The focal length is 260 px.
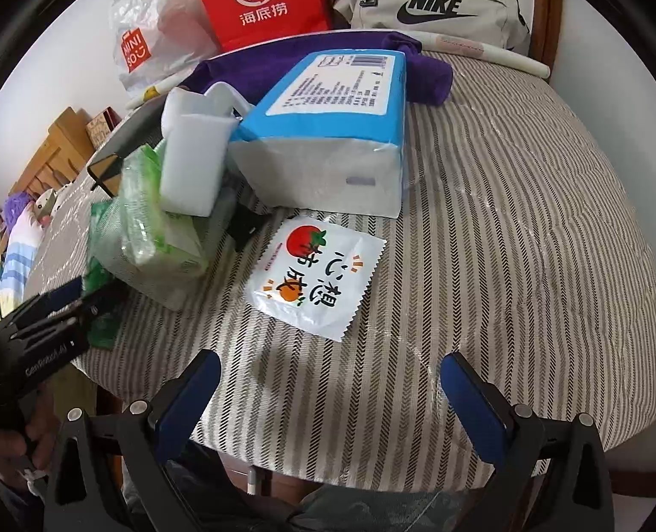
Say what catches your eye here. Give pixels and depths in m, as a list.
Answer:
- purple cloth (427,69): 0.180 m
- white container (195,163): 0.108 m
- white sachet (314,274): 0.138 m
- blue tissue pack (338,116): 0.111 m

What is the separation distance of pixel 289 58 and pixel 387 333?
16.92 inches

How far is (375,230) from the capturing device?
0.494 feet

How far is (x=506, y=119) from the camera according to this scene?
196 millimetres

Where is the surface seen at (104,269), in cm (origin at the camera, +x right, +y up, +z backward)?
(-16.2, 0.0, -13.9)

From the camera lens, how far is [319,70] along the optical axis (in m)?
0.15

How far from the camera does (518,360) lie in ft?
0.34

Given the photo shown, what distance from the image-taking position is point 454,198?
0.15 meters

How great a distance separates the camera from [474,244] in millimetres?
137

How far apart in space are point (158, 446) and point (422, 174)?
0.20m

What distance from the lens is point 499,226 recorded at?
140 millimetres

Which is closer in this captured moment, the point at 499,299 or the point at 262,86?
the point at 499,299

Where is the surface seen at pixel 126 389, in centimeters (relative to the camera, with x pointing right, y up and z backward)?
(-13.9, -8.2, -12.5)

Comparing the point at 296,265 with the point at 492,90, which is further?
the point at 492,90

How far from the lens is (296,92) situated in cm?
13.2

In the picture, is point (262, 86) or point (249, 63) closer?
point (262, 86)

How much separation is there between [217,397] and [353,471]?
80 mm
